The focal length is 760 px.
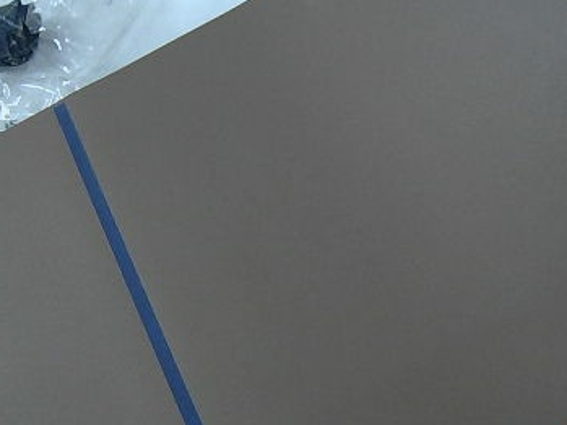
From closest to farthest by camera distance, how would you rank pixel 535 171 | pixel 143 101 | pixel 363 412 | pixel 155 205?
pixel 363 412 < pixel 535 171 < pixel 155 205 < pixel 143 101

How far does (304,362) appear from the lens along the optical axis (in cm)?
48.6

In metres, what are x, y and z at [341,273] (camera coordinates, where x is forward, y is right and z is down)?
(0.505, 0.039, 0.041)

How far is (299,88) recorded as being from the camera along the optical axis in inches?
22.43

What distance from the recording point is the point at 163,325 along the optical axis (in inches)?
20.47

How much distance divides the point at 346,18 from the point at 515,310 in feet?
0.857

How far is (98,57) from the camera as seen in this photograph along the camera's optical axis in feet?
2.420

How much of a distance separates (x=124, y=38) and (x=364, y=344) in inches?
16.35

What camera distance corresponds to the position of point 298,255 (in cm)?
51.7

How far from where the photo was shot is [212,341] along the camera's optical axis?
507mm

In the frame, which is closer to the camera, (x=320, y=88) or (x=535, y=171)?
(x=535, y=171)

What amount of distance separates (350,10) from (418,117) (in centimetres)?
11.1

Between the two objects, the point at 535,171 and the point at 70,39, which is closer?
the point at 535,171

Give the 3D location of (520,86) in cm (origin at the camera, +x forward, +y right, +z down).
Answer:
(52.8, 16.8, -9.0)

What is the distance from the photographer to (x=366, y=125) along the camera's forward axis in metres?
0.544

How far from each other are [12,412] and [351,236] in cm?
25.7

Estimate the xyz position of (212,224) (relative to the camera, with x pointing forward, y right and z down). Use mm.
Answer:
(542, -50, 9)

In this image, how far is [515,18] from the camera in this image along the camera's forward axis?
552 mm

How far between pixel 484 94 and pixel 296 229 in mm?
165

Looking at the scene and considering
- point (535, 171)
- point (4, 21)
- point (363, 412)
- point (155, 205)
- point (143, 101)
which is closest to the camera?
point (363, 412)

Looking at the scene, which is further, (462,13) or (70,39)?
(70,39)

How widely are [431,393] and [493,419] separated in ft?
0.132

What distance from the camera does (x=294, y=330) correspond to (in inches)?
19.54
